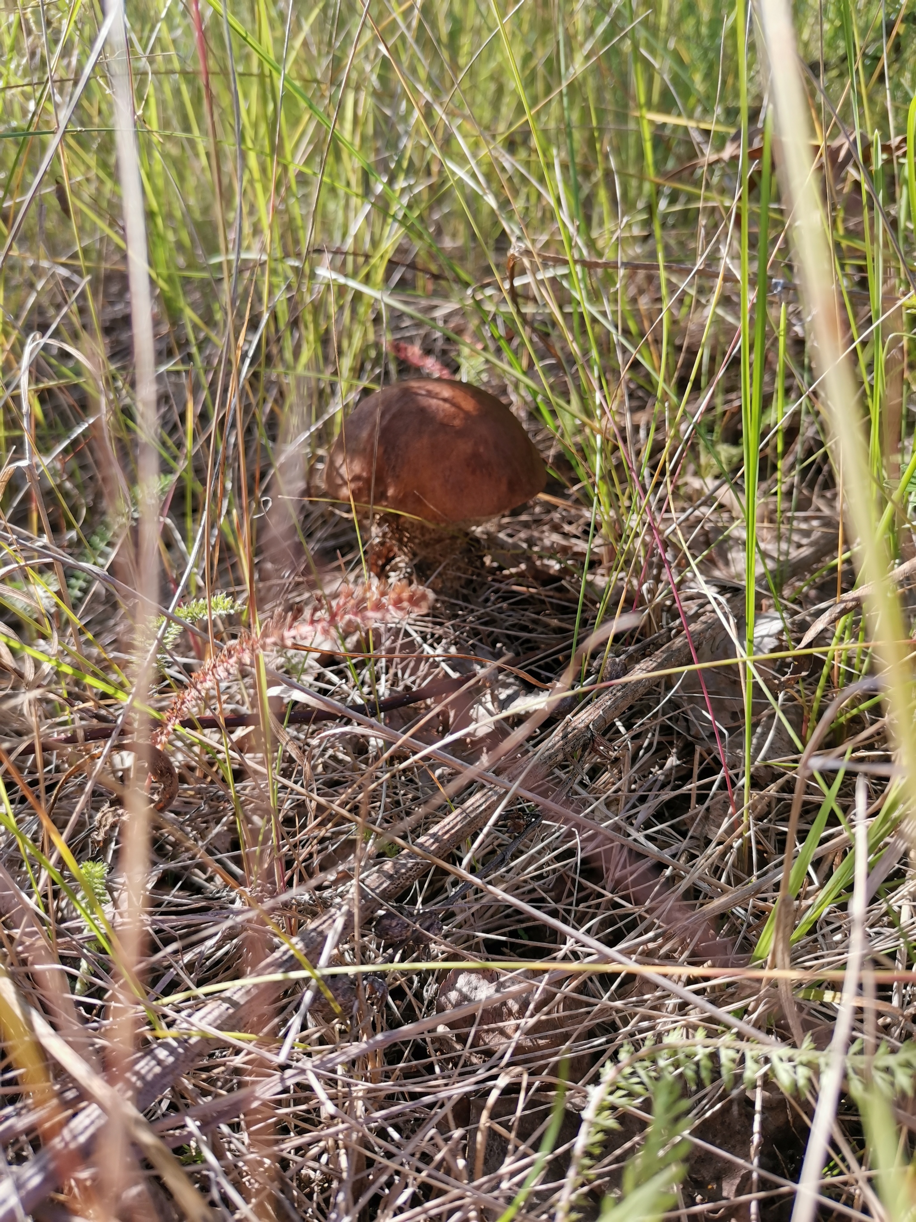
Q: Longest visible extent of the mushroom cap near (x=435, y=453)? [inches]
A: ~3.1 in.
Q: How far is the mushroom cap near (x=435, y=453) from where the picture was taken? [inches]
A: ~14.7 in.
